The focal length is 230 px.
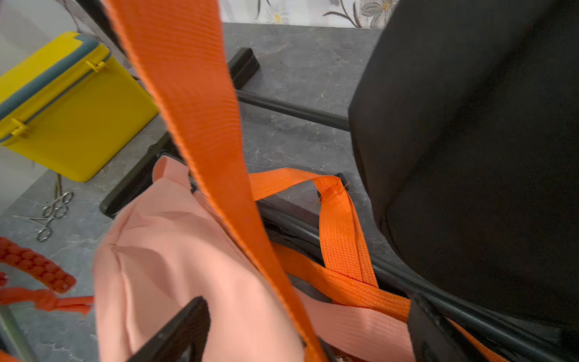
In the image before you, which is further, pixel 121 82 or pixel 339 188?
pixel 121 82

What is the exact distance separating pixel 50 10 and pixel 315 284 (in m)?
0.77

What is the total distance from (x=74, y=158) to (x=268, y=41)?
1.518 ft

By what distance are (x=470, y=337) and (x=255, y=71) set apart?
20.97 inches

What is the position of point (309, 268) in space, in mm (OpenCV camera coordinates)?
(22, 85, 247)

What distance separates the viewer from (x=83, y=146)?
0.46 meters

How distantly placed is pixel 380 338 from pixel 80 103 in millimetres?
563

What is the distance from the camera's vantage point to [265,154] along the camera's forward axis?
1.289 feet

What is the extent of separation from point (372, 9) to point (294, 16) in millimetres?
199

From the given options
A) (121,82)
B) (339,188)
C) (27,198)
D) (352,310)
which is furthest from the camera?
(27,198)

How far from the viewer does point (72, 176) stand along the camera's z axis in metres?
0.48

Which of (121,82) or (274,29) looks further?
(274,29)

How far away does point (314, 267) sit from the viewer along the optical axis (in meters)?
0.25

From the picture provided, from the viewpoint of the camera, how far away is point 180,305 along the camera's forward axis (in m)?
0.21

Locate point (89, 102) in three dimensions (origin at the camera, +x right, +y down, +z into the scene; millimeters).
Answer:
(-357, -132, 444)

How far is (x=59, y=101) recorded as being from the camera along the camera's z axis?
1.358 feet

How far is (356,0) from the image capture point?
1.635ft

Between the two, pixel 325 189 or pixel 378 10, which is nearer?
pixel 325 189

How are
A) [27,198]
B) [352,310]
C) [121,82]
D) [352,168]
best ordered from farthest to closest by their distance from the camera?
[27,198], [121,82], [352,168], [352,310]

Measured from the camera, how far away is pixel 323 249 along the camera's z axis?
250 mm

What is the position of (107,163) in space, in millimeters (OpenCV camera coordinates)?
(-372, -35, 507)

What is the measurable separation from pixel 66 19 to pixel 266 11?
46.3cm

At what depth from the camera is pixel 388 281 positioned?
0.23 m
